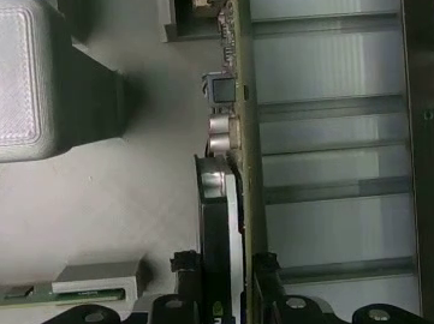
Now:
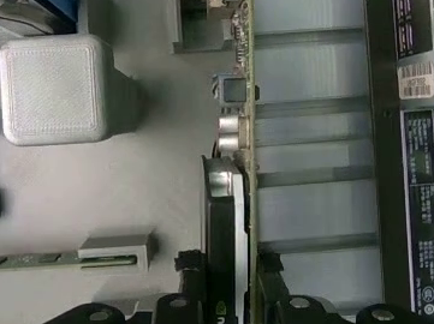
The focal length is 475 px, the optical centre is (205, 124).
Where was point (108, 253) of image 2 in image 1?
[90, 287]
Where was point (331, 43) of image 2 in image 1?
[358, 31]
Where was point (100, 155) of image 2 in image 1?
[79, 165]
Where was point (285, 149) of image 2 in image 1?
[302, 158]
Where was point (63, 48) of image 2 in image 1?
out of view
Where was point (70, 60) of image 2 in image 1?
out of view
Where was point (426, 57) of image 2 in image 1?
out of view
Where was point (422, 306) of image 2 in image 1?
out of view
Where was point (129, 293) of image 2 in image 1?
out of view
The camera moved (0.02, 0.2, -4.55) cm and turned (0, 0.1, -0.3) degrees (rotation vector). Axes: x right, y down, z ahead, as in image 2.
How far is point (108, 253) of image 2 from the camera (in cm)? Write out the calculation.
Same point in image 1: (90, 287)
Lens distortion: small
Without the rotation = (90, 287) rotated by (0, -0.1, 0.3) degrees = (88, 286)
Shift in y = 286 - 253 = 33 px
Pixels from centre = 286 - 124 = 162 px
Depth = (focal length * move down - pixels from centre * move ahead) / shift = (475 * 0.2 - 162 * (-4.55)) / 33 = (95 - (-737.1)) / 33 = 832.1 / 33 = 25.2 cm
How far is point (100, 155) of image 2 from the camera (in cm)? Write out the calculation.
Same point in image 1: (79, 165)
Lens distortion: small
Without the rotation = (79, 165) rotated by (0, -0.1, 0.3) degrees = (78, 164)
Shift in x = 78 - 100 = -22 px
Pixels from centre = 78 - 205 = -127 px
Depth = (focal length * move right - pixels from centre * move ahead) / shift = (475 * 0.02 - (-127) * (-4.55)) / (-22) = (9.5 - 577.85) / (-22) = -568.35 / (-22) = 25.8 cm
